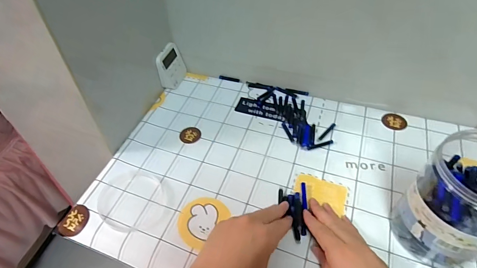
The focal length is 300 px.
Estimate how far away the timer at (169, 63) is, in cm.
65.4
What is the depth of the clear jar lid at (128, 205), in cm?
47.6
